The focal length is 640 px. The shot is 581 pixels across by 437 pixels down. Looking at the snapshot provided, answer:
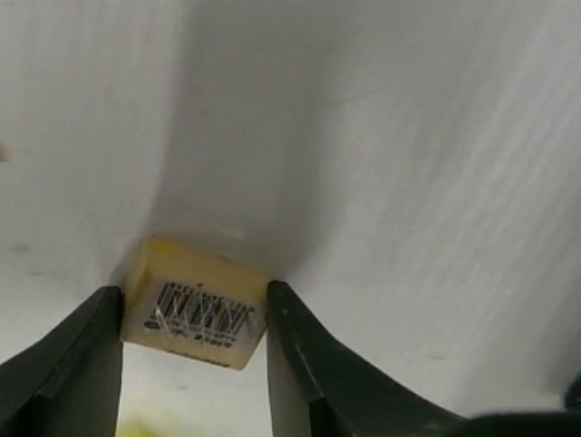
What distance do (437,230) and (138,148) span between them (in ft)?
0.231

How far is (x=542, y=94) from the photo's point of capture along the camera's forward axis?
5.33 inches

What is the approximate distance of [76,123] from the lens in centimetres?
12.4

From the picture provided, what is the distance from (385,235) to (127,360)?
7.2 cm

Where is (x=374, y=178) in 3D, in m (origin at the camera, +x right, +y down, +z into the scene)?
(0.018, -0.009, 0.141)

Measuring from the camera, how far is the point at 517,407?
0.622 ft

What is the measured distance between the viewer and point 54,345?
0.101 meters

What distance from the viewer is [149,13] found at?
0.376ft

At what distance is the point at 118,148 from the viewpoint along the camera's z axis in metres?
0.128

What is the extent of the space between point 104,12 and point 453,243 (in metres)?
0.093

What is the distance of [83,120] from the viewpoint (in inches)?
4.86

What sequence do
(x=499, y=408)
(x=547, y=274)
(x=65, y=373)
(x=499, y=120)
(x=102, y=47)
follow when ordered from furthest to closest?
(x=499, y=408), (x=547, y=274), (x=499, y=120), (x=102, y=47), (x=65, y=373)

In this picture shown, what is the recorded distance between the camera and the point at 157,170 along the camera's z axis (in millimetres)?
132

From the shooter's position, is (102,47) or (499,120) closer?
(102,47)

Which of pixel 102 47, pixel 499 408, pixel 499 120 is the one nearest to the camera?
pixel 102 47

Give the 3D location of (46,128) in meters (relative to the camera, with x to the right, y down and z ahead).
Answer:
(-0.049, -0.018, 0.123)

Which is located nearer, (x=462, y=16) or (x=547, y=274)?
(x=462, y=16)

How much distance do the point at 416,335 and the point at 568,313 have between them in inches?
1.54

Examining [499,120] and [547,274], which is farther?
[547,274]

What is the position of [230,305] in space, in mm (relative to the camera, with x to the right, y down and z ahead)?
(-13, 19, 141)

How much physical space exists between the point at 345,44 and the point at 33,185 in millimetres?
70

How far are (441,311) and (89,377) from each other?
3.74 inches

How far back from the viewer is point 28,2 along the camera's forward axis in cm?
11.0
